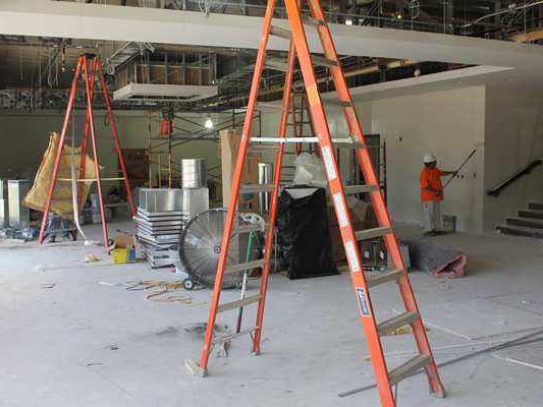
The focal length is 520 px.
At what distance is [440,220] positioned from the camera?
9.30m

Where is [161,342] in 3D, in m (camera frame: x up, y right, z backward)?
(-1.03, -0.81, -3.83)

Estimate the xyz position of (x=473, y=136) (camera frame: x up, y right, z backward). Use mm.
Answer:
(1196, 3615, -9307)

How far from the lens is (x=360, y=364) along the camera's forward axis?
11.1 ft

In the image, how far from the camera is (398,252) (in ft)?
8.92

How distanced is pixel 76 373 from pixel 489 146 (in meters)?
8.08

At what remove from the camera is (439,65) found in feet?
31.1

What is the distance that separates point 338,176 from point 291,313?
2.31 metres

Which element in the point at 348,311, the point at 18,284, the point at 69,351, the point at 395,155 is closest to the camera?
the point at 69,351

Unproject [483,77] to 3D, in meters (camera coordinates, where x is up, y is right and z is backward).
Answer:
(1.98, 3.33, -8.16)

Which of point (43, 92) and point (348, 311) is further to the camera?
point (43, 92)

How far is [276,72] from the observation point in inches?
419

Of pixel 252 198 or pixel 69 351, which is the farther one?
pixel 252 198

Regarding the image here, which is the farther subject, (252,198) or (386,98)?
(386,98)

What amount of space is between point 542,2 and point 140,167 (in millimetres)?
12010

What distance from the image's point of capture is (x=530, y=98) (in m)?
9.52

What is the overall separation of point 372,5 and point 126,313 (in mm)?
5435

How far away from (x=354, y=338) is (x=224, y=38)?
3.27 metres

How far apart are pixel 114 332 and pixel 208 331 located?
127cm

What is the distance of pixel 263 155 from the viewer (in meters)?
14.8

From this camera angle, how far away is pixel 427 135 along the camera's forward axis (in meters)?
10.3

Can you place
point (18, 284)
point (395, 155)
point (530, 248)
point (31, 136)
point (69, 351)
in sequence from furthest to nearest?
1. point (31, 136)
2. point (395, 155)
3. point (530, 248)
4. point (18, 284)
5. point (69, 351)

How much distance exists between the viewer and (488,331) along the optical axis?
13.3ft
